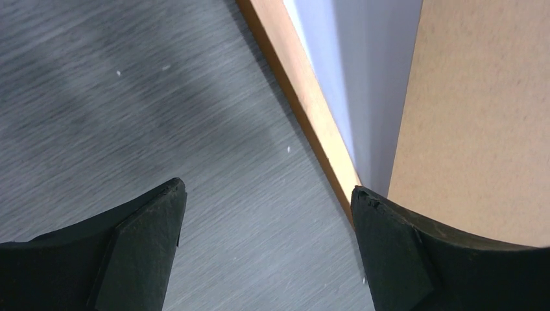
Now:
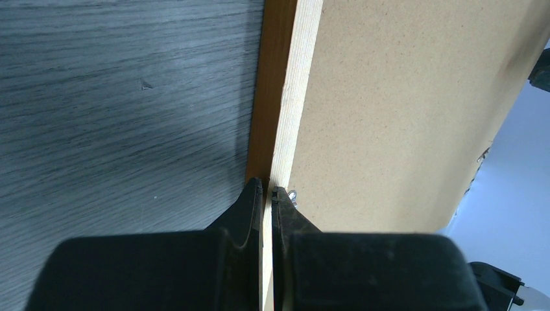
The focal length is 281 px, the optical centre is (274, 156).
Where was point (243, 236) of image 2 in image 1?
on the gripper
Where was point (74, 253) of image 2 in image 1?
on the gripper
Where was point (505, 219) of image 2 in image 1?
out of view
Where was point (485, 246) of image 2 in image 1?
out of view
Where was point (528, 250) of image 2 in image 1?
out of view
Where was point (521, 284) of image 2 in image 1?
out of view
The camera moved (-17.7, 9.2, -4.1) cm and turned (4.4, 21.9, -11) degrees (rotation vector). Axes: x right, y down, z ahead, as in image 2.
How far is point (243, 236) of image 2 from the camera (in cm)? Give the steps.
Match in image 1: it moves with the camera, so can't triangulate
Depth ≈ 7.8 cm
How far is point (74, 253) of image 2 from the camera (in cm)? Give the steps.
Match in image 1: it moves with the camera, so can't triangulate
Depth ≈ 3.3 cm
